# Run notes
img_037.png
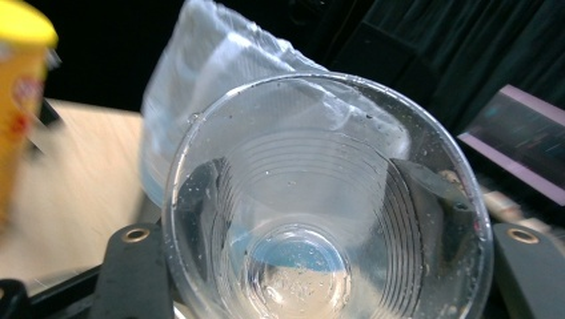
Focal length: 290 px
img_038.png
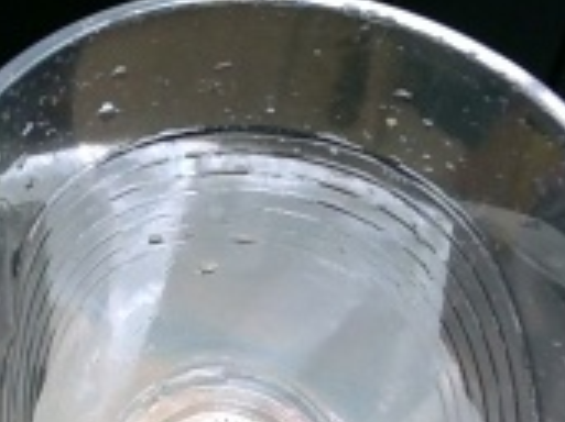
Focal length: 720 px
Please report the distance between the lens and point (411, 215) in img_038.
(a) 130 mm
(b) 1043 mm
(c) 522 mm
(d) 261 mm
a
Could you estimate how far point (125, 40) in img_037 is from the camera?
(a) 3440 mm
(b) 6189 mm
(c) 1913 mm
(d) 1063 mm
d
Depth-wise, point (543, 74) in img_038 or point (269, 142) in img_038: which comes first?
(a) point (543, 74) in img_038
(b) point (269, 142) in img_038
b
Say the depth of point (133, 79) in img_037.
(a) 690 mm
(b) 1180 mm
b
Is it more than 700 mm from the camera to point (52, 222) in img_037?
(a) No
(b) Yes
a
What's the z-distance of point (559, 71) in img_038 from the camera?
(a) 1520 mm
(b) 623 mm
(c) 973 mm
a
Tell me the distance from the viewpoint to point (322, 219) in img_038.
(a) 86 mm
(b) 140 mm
b
